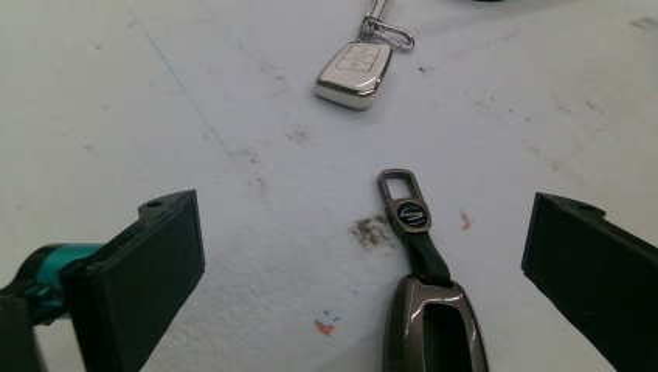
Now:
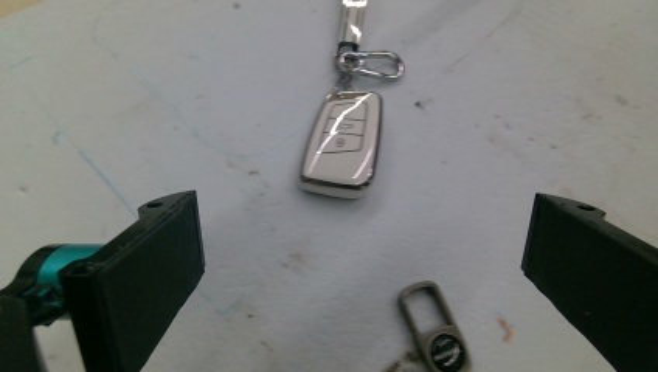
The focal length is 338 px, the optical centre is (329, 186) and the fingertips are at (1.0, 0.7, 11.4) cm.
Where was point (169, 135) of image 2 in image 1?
[219, 42]
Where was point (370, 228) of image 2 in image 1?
[365, 131]
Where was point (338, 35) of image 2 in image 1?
[367, 13]
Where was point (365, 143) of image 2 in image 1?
[374, 68]
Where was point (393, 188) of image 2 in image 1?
[390, 113]
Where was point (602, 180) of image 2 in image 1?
[566, 149]
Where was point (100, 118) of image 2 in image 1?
[168, 21]
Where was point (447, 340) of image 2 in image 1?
[414, 207]
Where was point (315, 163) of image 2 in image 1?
[331, 73]
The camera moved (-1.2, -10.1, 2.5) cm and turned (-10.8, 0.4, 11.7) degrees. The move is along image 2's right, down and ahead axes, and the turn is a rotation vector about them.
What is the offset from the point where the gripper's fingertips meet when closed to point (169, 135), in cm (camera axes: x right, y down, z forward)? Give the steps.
Same point in image 1: (219, 42)
Lens distortion: small
Without the rotation = (219, 42) rotated by (10.8, -0.4, -11.7) degrees = (169, -11)
Parallax in y = -11 − 135 = -146 px
Pixels from centre = -11 − 186 = -197 px
Depth = (focal length × move down − pixels from centre × move ahead) ÷ parallax = (338 × (-10.1) − (-197) × 2.5) ÷ (-146) = (-3413.8 − (-492.5)) ÷ (-146) = -2921.3 ÷ (-146) = 20.0 cm
Right of the camera = (x − centre x) × depth ÷ focal length = (169 − 329) × 20.0 ÷ 338 = -9.5 cm
Down from the camera = (y − centre y) × depth ÷ focal length = (135 − 186) × 20.0 ÷ 338 = -3.0 cm
Offset = (right, down, depth) − fingertips = (-9.5, -3.0, 20.0) − (1.0, 0.7, 11.4) = (-10.5, -3.7, 8.6) cm
Would closing now pinch that exact spot? no
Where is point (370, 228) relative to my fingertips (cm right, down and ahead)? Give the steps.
Same point in image 1: (365, 131)
Lens distortion: small
Without the rotation = (365, 131) rotated by (10.8, -0.4, -11.7) degrees = (345, 57)
Parallax in y = 57 − 228 = -171 px
Pixels from centre = 57 − 186 = -129 px
Depth = (focal length × move down − pixels from centre × move ahead) ÷ parallax = (338 × (-10.1) − (-129) × 2.5) ÷ (-171) = (-3413.8 − (-322.5)) ÷ (-171) = -3091.3 ÷ (-171) = 18.1 cm
Right of the camera = (x − centre x) × depth ÷ focal length = (370 − 329) × 18.1 ÷ 338 = 2.2 cm
Down from the camera = (y − centre y) × depth ÷ focal length = (228 − 186) × 18.1 ÷ 338 = 2.2 cm
Offset = (right, down, depth) − fingertips = (2.2, 2.2, 18.1) − (1.0, 0.7, 11.4) = (1.2, 1.5, 6.7) cm
Would closing now pinch that exact spot? no
